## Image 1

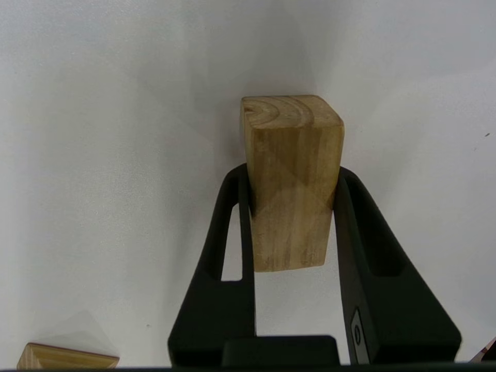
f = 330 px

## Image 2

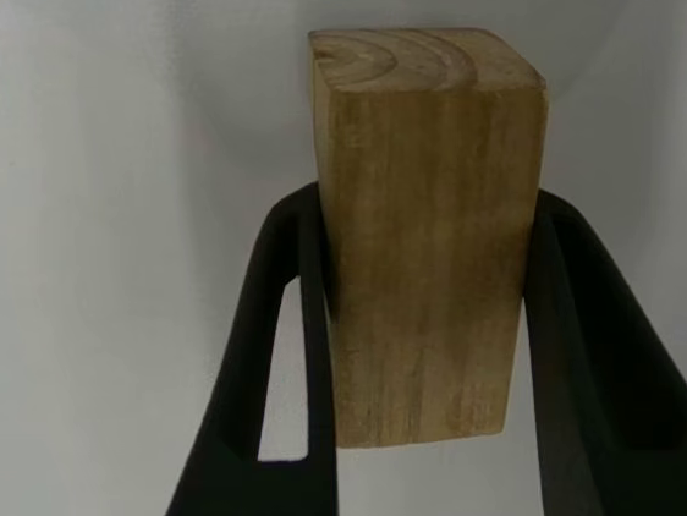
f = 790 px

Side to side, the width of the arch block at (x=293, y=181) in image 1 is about 0.027 m.
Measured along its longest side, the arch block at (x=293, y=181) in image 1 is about 0.062 m.
